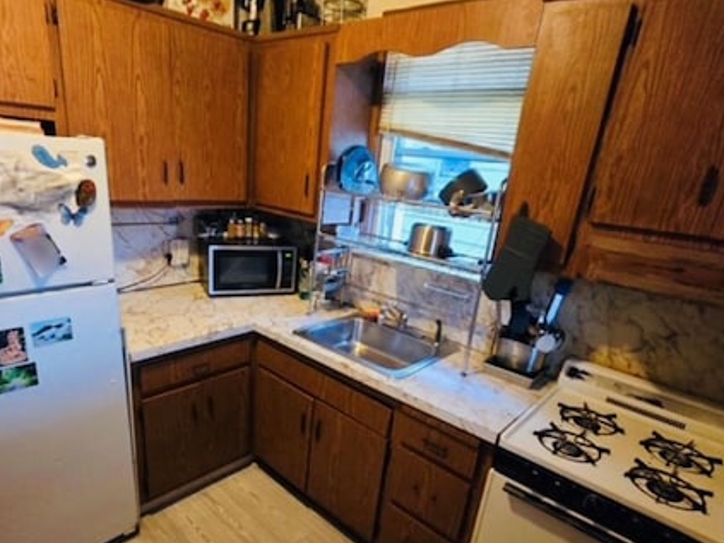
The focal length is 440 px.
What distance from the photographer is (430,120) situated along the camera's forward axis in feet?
6.91

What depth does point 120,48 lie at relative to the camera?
1.80 meters

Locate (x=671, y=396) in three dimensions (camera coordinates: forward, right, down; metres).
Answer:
(1.52, 1.03, 0.43)

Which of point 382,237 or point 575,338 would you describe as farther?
point 382,237

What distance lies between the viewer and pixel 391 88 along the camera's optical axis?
220cm

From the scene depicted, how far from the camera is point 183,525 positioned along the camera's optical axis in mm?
1798

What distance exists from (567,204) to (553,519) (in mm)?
949

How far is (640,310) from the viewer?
1625 millimetres

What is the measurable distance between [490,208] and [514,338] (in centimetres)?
51

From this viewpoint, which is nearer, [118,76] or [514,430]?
[514,430]

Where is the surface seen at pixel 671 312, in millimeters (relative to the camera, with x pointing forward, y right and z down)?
(1569, 1039, 155)

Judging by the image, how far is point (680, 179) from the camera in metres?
1.27

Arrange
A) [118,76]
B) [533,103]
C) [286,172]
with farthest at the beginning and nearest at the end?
[286,172] → [118,76] → [533,103]

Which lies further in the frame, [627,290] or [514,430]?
[627,290]

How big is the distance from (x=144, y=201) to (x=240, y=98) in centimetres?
72

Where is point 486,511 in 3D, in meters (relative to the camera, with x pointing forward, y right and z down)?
(1.36, 0.40, 0.78)

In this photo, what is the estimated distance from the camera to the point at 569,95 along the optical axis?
56.4 inches

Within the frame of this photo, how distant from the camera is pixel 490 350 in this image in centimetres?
192

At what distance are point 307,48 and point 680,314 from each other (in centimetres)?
181

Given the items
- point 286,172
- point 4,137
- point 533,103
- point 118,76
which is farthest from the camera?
point 286,172

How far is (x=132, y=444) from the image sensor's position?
1.64 meters

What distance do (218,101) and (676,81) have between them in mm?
1785

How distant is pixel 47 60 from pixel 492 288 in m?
1.80
